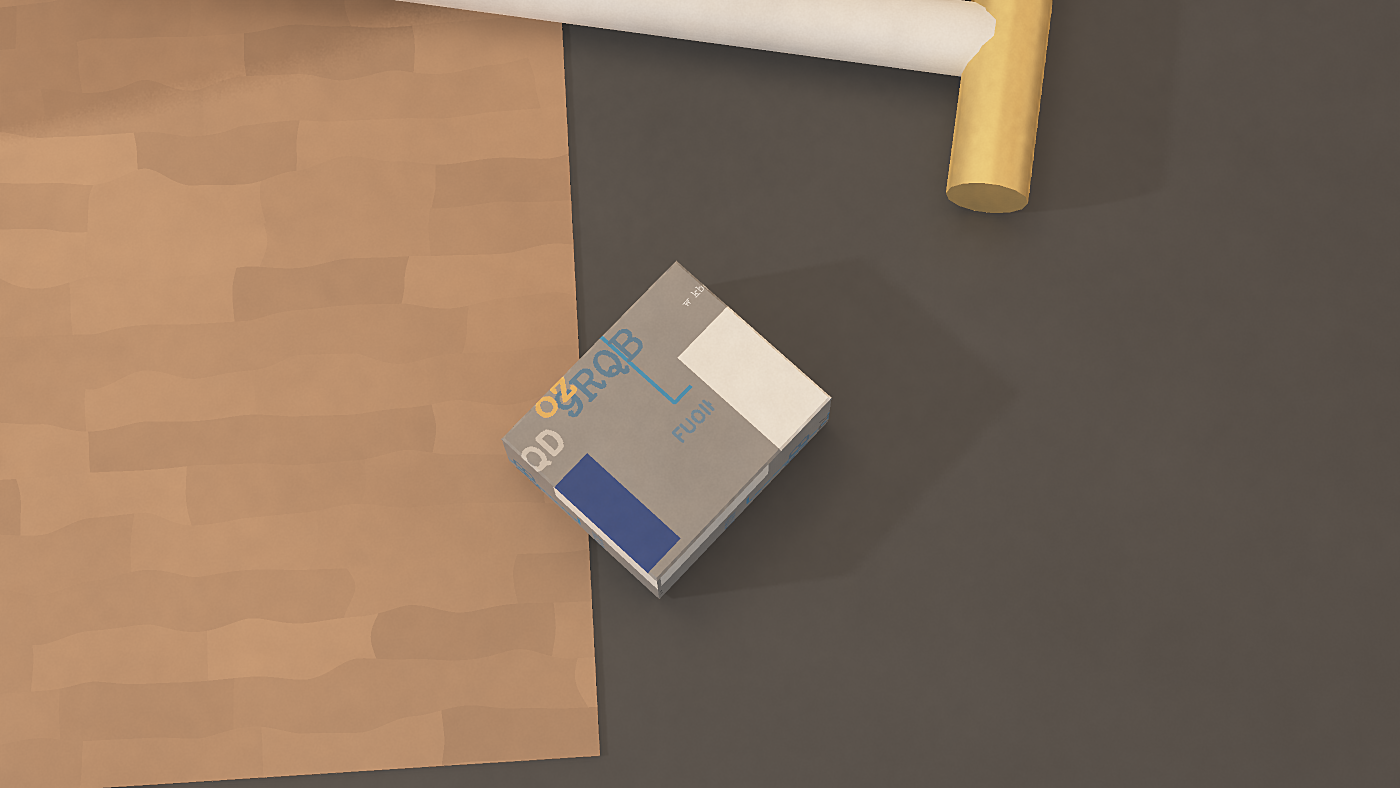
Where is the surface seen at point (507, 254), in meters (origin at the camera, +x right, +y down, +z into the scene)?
(-0.064, -0.046, 0.818)

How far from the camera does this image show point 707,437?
769 millimetres

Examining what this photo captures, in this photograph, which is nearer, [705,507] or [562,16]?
[705,507]

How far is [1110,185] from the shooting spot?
2.702 ft

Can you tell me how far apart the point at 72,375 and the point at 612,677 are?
0.20 meters

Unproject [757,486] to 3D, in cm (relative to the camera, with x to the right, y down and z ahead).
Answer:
(1.8, 2.9, 78.1)

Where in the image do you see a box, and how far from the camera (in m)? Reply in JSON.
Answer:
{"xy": [667, 428], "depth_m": 0.770}

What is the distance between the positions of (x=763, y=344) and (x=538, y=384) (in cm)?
7.9

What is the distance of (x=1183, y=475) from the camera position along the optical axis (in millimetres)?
796

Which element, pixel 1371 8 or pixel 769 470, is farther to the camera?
pixel 1371 8

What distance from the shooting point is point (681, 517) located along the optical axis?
0.76 meters

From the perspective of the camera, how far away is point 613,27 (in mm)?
827

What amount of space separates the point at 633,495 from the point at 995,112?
174 mm

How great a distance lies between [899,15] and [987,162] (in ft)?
0.19

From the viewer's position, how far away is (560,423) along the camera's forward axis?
77.1 centimetres

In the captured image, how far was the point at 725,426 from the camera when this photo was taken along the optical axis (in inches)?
30.31

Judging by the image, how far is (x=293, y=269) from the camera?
0.82m
